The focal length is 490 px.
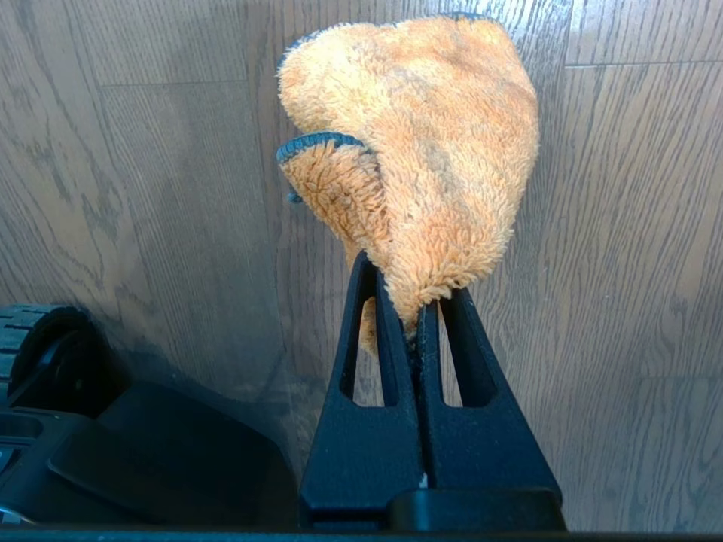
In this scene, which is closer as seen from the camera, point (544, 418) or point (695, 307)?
point (695, 307)

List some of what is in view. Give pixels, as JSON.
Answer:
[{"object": "cloth", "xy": [422, 142]}]

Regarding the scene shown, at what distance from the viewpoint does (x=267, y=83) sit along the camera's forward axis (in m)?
0.399

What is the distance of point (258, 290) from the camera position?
19.22 inches

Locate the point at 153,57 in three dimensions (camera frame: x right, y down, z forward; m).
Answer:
(-0.171, -0.175, 0.393)

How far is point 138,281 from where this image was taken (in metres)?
0.490

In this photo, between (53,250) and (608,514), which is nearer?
(53,250)

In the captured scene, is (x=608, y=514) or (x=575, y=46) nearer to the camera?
(x=575, y=46)

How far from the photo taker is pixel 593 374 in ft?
1.703

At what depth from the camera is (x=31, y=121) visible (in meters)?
0.422

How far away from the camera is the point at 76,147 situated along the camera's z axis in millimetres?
430

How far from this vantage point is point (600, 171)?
1.378ft

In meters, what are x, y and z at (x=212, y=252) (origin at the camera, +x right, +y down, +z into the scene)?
(-0.147, -0.018, 0.471)

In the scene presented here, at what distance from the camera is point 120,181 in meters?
0.443

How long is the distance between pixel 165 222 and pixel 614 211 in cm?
41.6

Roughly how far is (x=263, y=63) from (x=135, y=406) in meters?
0.344

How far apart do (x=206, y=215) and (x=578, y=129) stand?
1.109 ft

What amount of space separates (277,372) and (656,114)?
437 millimetres
